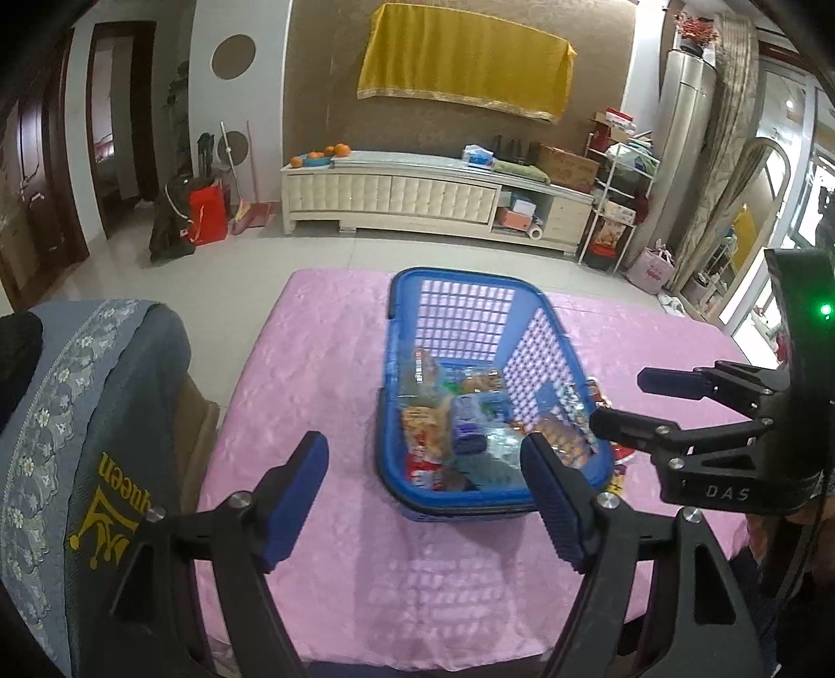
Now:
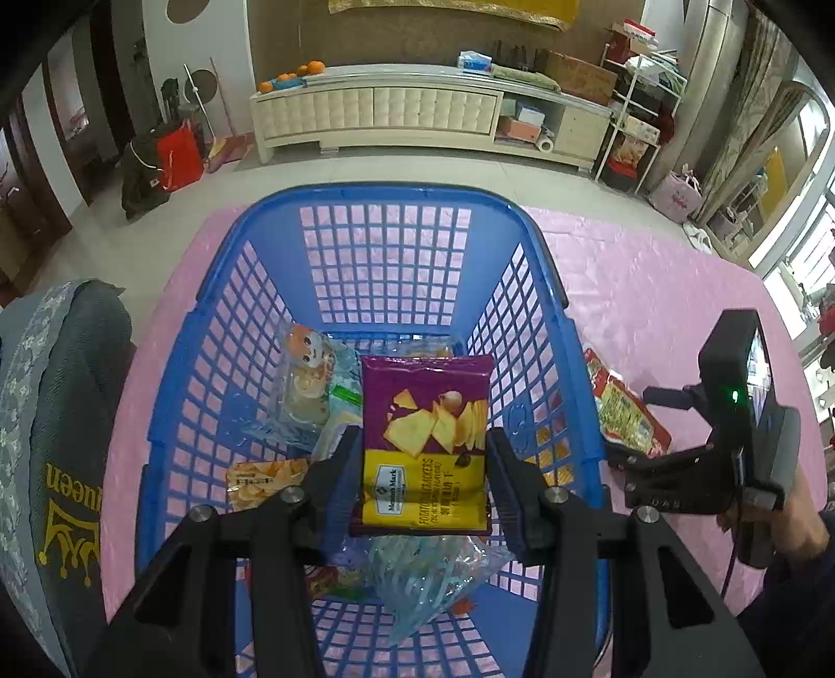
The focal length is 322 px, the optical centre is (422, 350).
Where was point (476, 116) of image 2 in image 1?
[477, 207]
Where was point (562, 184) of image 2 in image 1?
[549, 268]
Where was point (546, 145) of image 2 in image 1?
[536, 232]
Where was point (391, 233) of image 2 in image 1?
[470, 301]
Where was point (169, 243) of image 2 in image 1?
[197, 293]
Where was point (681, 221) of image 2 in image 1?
[656, 293]
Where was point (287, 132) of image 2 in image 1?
[311, 208]
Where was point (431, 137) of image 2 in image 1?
[437, 225]
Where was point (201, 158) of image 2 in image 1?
[226, 218]
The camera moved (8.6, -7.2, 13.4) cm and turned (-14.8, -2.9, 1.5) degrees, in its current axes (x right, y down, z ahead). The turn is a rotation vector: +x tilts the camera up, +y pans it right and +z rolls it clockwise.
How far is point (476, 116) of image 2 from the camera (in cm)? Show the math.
In image 1: (477, 207)
Lens distortion: too large to triangulate
Depth by eye ≈ 105.6 cm
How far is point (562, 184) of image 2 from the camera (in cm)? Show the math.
In image 1: (549, 268)
Lens distortion: too large to triangulate
Depth by eye ≈ 117.5 cm
